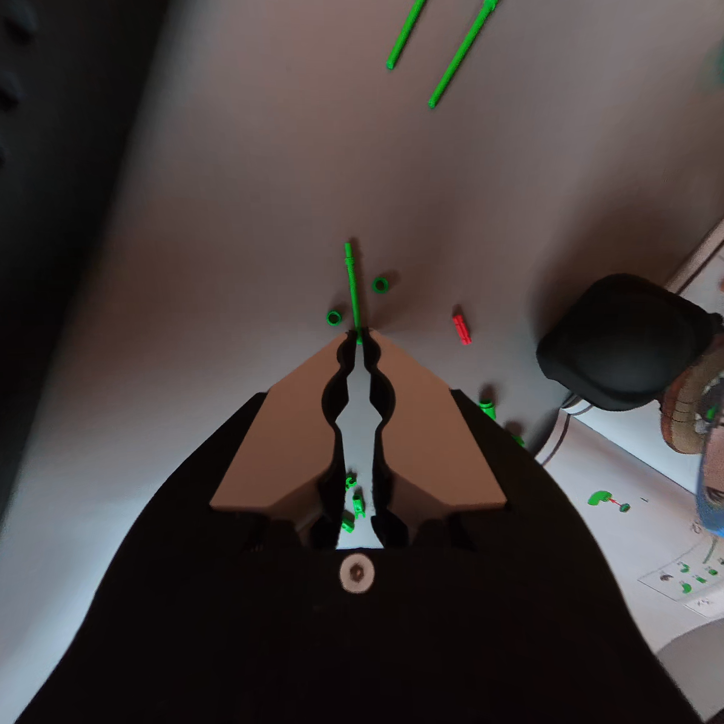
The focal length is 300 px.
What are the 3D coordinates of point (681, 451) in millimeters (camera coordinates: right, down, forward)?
(170, 48, 161)

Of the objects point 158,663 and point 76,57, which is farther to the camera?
point 76,57

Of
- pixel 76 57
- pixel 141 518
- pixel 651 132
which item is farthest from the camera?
pixel 651 132

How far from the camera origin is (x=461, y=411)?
0.088 m

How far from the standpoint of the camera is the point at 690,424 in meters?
0.153

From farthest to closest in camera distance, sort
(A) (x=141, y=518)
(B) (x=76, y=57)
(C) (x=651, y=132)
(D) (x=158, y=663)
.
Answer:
(C) (x=651, y=132) > (B) (x=76, y=57) > (A) (x=141, y=518) > (D) (x=158, y=663)

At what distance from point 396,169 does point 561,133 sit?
0.072m

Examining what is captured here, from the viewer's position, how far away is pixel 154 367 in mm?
158

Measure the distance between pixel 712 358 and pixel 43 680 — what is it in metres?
0.463

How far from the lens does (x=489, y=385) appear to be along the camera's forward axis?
16.2 cm

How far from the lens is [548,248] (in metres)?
0.144

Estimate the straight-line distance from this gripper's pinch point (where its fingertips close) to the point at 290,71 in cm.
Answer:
11.4

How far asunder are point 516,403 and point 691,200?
0.120 metres

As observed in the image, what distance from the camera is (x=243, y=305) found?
15.0cm

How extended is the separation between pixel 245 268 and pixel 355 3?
113 mm

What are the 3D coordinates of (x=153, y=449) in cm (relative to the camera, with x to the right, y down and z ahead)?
(-11.7, 4.9, 17.0)

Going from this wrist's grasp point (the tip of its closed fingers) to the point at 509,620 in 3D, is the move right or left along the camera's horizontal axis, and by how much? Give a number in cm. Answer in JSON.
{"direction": "right", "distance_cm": 2.3}

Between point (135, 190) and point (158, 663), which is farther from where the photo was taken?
point (135, 190)

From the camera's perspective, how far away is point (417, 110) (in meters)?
0.130

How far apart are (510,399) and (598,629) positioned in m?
0.126

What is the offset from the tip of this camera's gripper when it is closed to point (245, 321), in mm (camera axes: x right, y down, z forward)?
(-57, -7, -1)

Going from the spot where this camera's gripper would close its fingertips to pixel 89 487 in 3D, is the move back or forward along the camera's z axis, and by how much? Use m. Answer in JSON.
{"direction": "forward", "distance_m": 0.023}

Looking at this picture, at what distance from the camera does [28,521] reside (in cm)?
18.2

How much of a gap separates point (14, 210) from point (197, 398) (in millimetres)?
102

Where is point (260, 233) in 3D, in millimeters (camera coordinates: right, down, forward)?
(-47, -60, 142)

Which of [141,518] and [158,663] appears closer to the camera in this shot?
[158,663]

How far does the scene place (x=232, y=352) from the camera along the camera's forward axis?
15.7 centimetres
